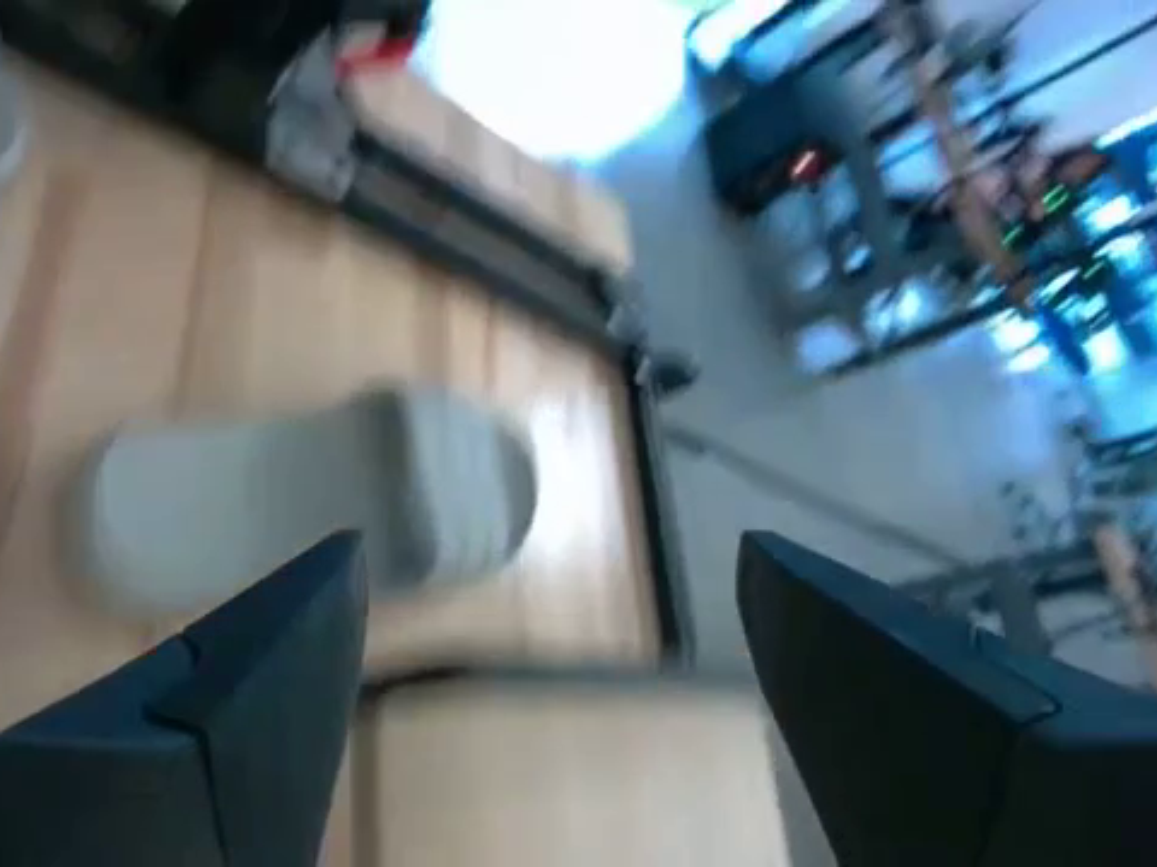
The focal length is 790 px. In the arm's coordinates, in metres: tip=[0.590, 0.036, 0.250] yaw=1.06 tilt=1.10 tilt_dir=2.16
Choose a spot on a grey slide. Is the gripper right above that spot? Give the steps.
Grey slide: at (312, 492)
Going straight down, the gripper lands at: (39, 774)
Error right in the image ≈ 0.072 m
Error up in the image ≈ 0.124 m
Image right, in the arm's axes = (cos(yaw), sin(yaw)) = (cos(1.06), sin(1.06)) = (0.489, 0.872)
Image up, in the arm's axes = (-sin(yaw), cos(yaw)) = (-0.872, 0.489)
Move = error right × image right + error up × image up = 0.072 × (0.489, 0.872) + 0.124 × (-0.872, 0.489) = (-0.073, 0.123) m
Target = tip + move = (0.590, 0.036) + (-0.073, 0.123) = (0.517, 0.159) m
Distance to move = √((-0.073)² + 0.123²) = 0.143 m
Lined up (within 0.02 m)? 0.143 ≥ 0.02, so no
